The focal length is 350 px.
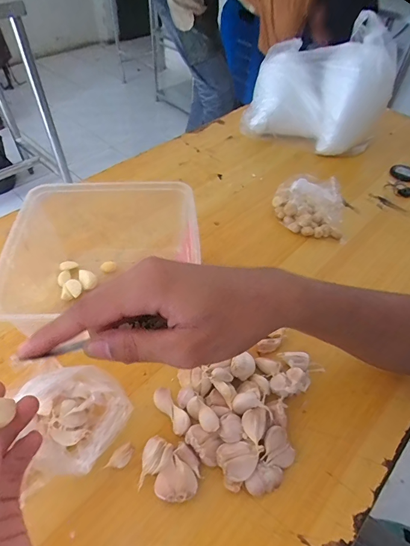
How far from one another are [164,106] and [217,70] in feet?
3.598

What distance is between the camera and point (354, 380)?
38.5cm

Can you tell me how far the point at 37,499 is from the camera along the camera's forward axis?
300 mm

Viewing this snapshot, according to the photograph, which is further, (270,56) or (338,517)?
(270,56)

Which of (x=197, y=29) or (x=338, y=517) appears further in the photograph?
(x=197, y=29)

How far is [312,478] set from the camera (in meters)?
0.321

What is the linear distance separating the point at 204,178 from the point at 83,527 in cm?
52.4

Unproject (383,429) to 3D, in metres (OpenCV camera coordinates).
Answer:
(0.184, 0.161, 0.355)

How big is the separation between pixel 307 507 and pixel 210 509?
87mm

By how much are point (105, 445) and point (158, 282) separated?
7.65 inches

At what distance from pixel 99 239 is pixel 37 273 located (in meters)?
0.112

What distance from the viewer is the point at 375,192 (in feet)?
2.018

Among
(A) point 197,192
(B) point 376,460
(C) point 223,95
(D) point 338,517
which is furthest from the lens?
(C) point 223,95

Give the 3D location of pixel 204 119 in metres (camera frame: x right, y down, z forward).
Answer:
(-0.003, -0.655, 1.482)

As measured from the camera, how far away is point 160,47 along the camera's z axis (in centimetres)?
237.0

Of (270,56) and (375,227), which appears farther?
(270,56)

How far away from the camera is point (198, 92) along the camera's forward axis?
1.404 m

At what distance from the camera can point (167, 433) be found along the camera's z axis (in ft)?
1.114

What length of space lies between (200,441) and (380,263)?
403mm

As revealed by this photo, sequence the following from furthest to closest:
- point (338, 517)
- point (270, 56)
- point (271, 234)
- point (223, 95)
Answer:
point (223, 95) > point (270, 56) > point (271, 234) > point (338, 517)

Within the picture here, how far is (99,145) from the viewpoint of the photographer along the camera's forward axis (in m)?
2.046

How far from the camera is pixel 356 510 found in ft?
1.004

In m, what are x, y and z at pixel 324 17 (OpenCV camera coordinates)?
(0.368, -0.788, 1.069)
